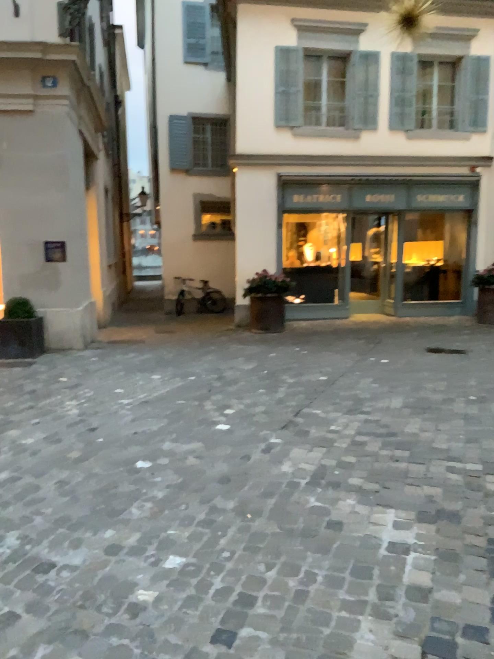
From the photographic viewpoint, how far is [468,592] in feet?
7.11

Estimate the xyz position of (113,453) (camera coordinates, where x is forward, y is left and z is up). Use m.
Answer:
(3.62, 0.88, -0.86)

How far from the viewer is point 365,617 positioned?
203 centimetres

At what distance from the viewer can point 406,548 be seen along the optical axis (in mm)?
2457

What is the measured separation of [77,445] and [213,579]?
72.4 inches

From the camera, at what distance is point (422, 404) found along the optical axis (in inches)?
182

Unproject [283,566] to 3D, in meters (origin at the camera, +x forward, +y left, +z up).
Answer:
(2.34, -0.16, -1.04)

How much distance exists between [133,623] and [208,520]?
0.77m

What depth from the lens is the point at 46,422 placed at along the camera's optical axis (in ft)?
14.0

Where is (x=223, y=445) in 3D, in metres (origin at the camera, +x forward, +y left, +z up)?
(3.75, 0.15, -0.84)

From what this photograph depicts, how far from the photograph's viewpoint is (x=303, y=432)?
400 centimetres

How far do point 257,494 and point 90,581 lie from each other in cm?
104

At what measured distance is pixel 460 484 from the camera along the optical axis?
3068mm

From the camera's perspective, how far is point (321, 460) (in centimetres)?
347

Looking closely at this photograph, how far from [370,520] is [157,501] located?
1.12m

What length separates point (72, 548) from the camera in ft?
8.24
